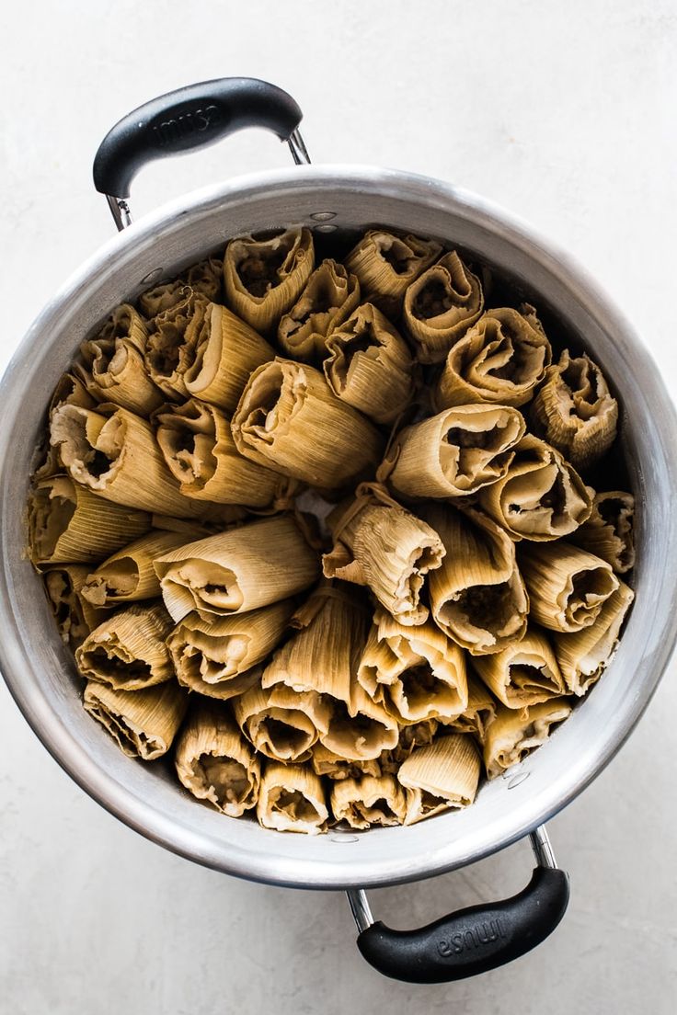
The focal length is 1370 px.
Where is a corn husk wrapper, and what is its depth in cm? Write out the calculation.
Pixel: (236, 568)
Opposite edges: (162, 587), (312, 550)
Size in pixels = √((312 - 162)² + (587 - 550)²) = 154 px
Physical size ≈ 7.5 cm
Depth = focal length · physical size / size in pixels = 1370 · 7.5 / 154 = 66.7 cm
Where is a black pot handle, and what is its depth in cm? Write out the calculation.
Pixel: (468, 929)
Opposite edges: (366, 960), (567, 895)
Size in pixels = √((567 - 366)² + (960 - 895)²) = 211 px
Physical size ≈ 10.3 cm
Depth = focal length · physical size / size in pixels = 1370 · 10.3 / 211 = 66.9 cm
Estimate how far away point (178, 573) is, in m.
0.653
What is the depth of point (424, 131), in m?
0.818
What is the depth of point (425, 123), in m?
0.818
